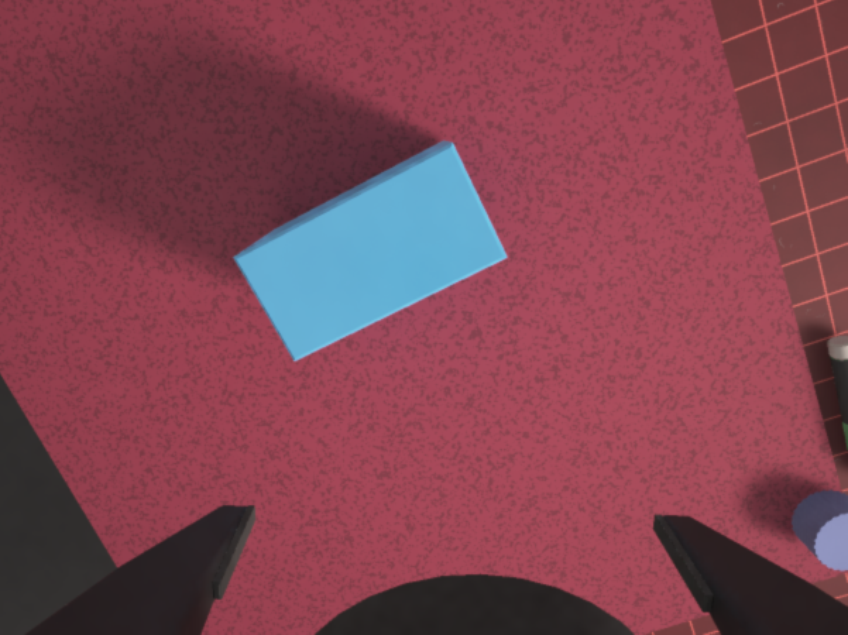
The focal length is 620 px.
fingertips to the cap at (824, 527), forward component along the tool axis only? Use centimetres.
16.0 cm.

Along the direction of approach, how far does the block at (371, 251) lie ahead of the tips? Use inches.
4.0 in.

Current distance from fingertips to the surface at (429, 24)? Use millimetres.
233 mm.

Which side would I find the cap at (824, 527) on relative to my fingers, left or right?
Right.

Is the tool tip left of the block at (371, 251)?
No.

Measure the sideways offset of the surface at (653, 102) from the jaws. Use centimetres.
Right by 10.6 cm.

